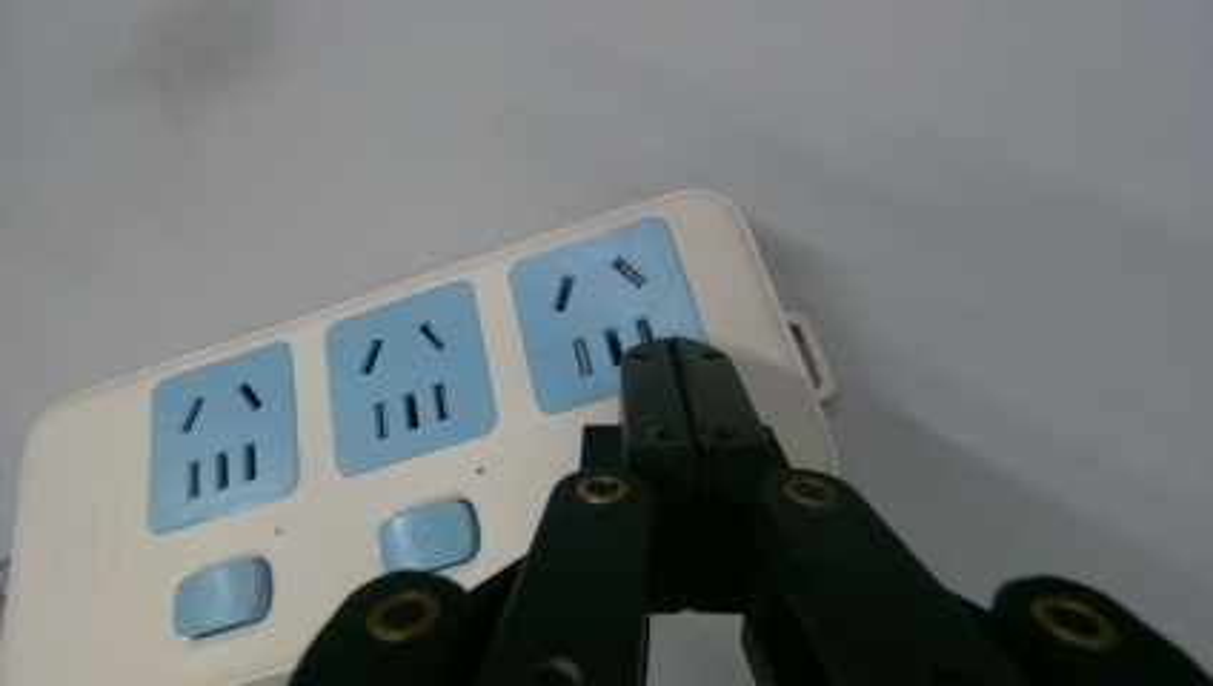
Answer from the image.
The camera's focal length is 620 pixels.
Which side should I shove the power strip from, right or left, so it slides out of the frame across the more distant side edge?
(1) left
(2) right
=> 1
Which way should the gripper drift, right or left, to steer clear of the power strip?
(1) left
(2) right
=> 2
